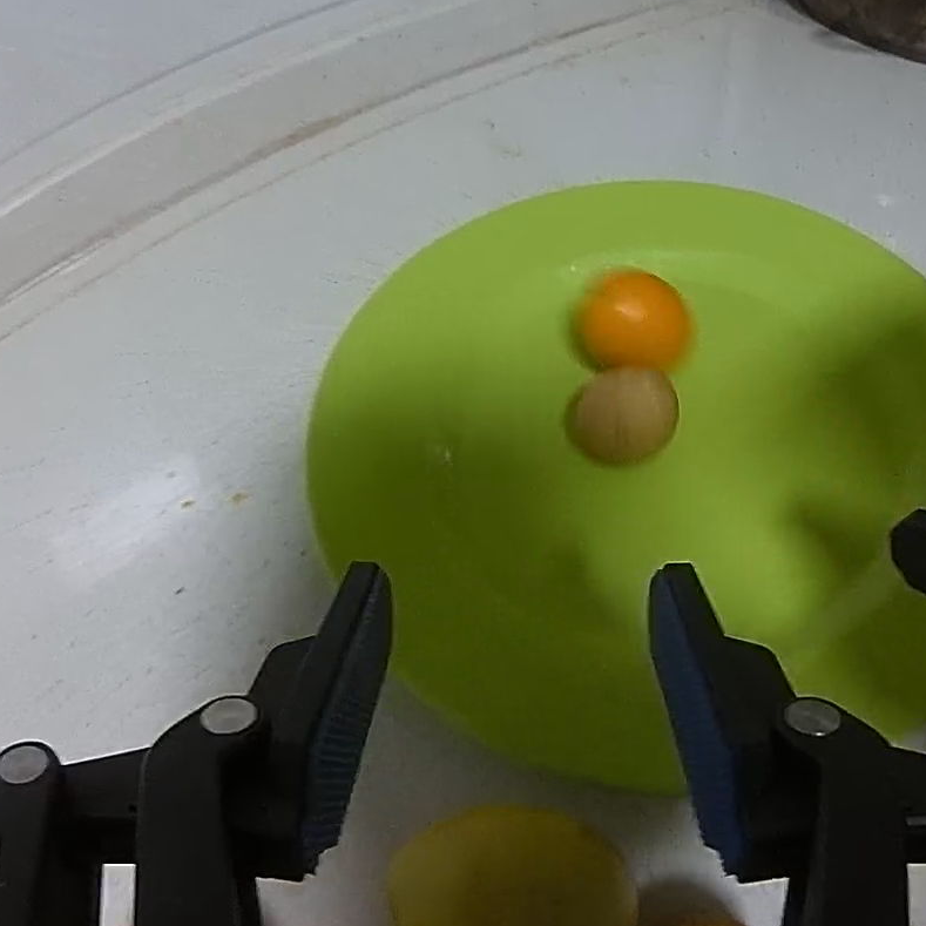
Query: the yellow-green fruit at (512, 914) vs the green plate at (823, 540), which is further away
Result: the green plate
Query: open gripper how much for the small brown fruit at (623, 412)?
Result: 1.3 inches
Query: what depth is the small brown fruit at (623, 412) at
Result: 7.7 inches
